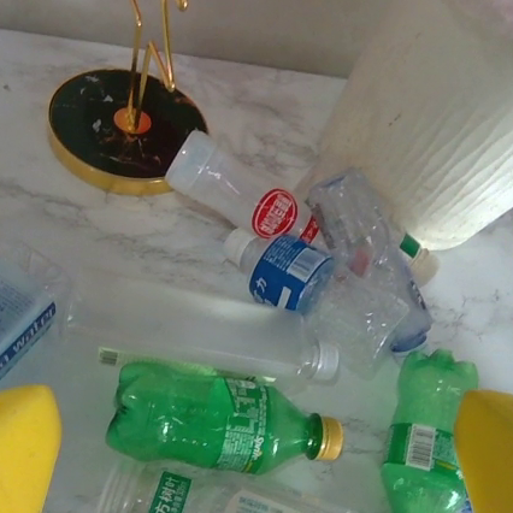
required jaw opening for the bottle @ column 223, row 423 = 5.8 centimetres.
max dimension of the bottle @ column 223, row 423 = 15.8 centimetres.
the bottle @ column 223, row 423 depth value = 29.5 centimetres.
